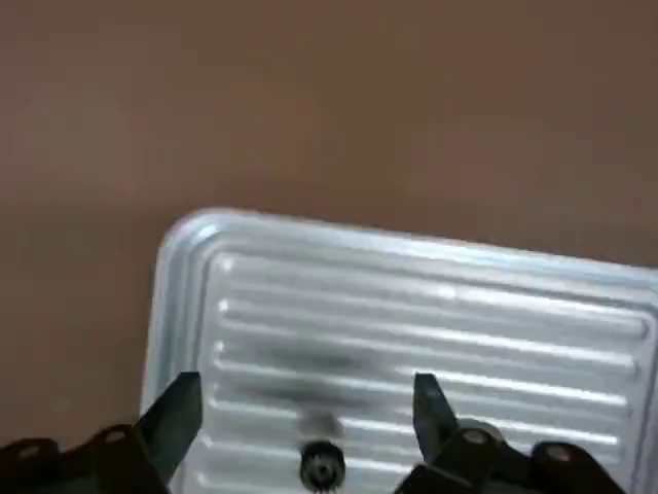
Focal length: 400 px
<question>Quick one: fingertip distance to the gear at (323, 460), in millimetres? Tell me briefly.</question>
<answer>roughly 55 mm</answer>
<question>what's the in-plane offset to the tray at (306, 323) from the tool tip's line
Measure in millimetres. Answer in a sentence.</question>
<answer>Slide 4 mm left and 12 mm up.</answer>
<question>How far forward along the approach axis does the tray at (306, 323) sit relative to the gripper's fingertips, in millimetres? Answer in a sentence.</question>
<answer>It's 38 mm.</answer>
